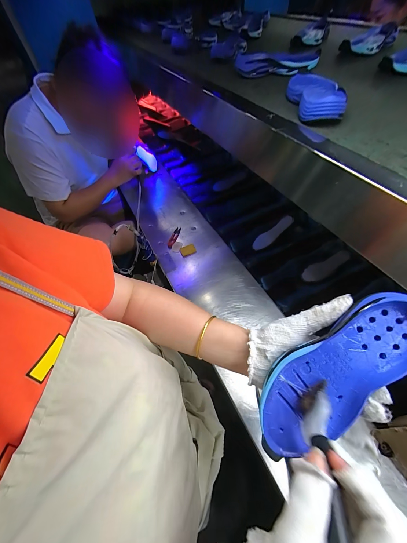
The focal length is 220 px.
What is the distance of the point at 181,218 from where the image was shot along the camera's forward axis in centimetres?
90.8

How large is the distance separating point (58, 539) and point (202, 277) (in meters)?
0.63

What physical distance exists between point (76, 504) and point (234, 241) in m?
0.80

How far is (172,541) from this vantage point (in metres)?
0.18

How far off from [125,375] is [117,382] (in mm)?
10

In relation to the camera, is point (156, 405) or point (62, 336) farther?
point (156, 405)

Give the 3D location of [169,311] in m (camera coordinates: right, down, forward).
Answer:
(-0.047, 0.056, 0.310)

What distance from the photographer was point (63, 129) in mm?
748

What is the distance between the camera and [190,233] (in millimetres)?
855

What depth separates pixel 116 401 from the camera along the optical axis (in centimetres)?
17.3

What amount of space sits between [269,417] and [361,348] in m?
0.12

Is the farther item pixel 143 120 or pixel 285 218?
pixel 143 120

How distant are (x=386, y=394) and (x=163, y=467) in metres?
0.22

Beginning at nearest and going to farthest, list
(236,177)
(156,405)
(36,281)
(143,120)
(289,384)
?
(36,281)
(156,405)
(289,384)
(236,177)
(143,120)

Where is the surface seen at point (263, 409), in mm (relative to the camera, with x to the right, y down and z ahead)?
(64, 147, 239)

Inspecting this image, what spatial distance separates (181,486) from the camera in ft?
0.71

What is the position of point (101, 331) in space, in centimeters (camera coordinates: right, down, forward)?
(-9.1, 5.4, 20.0)

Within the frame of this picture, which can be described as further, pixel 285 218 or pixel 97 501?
pixel 285 218

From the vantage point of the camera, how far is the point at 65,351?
16.4cm

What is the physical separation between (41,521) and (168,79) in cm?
89.7

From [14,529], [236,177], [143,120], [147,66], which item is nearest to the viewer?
[14,529]

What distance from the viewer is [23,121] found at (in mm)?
688

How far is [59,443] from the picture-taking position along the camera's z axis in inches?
5.39
